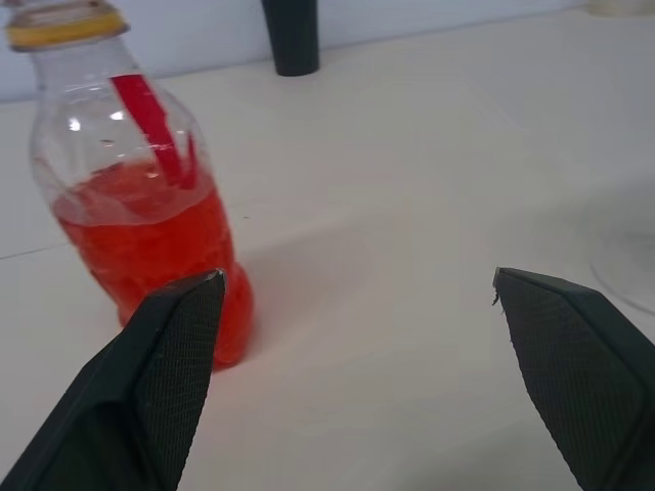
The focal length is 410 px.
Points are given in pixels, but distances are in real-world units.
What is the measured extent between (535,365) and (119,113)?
0.140m

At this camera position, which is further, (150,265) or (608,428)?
(150,265)

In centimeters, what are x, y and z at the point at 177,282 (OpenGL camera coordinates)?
(-3.3, -0.8, -8.8)

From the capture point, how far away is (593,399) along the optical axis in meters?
0.068

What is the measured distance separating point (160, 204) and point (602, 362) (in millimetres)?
135

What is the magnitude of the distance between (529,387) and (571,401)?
0.048 ft

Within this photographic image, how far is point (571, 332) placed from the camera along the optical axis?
7.3cm

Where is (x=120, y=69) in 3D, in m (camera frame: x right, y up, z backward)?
(-0.069, 0.058, -0.130)

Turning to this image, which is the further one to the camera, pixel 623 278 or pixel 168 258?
pixel 623 278

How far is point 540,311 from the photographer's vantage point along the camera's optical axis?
0.274 feet

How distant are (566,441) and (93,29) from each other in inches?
6.35

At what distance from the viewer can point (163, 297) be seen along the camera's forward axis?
3.04 inches

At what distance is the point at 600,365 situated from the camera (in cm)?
6.6

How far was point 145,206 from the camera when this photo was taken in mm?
141

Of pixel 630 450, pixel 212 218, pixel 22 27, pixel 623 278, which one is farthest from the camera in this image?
pixel 623 278

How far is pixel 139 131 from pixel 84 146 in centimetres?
1.8

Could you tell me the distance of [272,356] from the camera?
0.215 metres

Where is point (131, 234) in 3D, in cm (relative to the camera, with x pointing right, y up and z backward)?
(-7.1, 0.4, -14.3)

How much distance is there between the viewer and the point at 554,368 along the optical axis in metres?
0.078

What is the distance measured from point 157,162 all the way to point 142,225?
2.3 centimetres

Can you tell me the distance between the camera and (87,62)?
124mm

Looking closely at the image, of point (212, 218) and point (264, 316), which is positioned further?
point (264, 316)

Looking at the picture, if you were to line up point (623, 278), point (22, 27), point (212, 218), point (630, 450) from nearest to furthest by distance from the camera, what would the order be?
point (630, 450) → point (22, 27) → point (212, 218) → point (623, 278)
